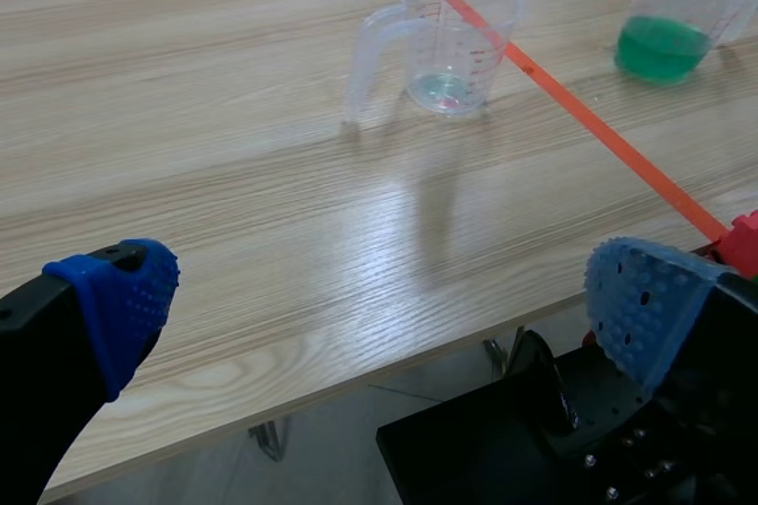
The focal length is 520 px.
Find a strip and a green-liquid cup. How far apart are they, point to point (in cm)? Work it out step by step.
Strip: at (640, 165), depth ~ 40.7 cm
Green-liquid cup: at (659, 50), depth ~ 46.3 cm
Difference across the image ~ 12.3 cm
Depth difference = 46.3 - 40.7 = 5.6 cm
Straight-line distance = sqrt(difference across the image**2 + depth difference**2) = sqrt(12.3**2 + 5.6**2) = 13.5 cm
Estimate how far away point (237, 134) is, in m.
0.426
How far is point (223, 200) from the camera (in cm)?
37.9
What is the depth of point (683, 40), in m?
0.452
